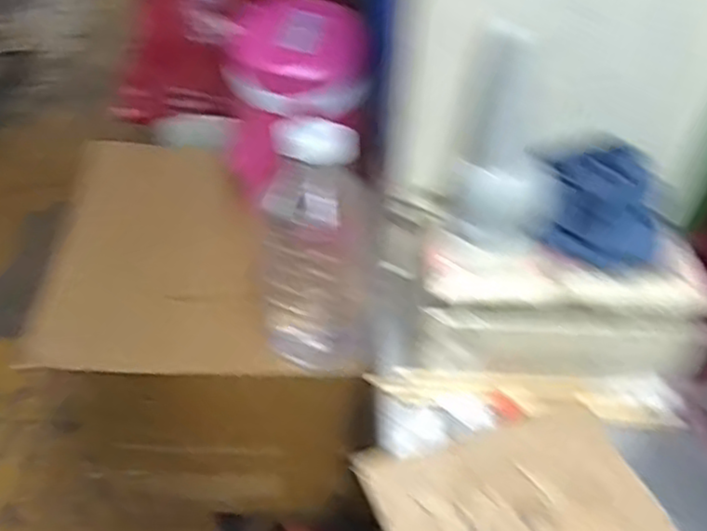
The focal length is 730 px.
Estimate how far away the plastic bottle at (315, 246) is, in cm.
65.2
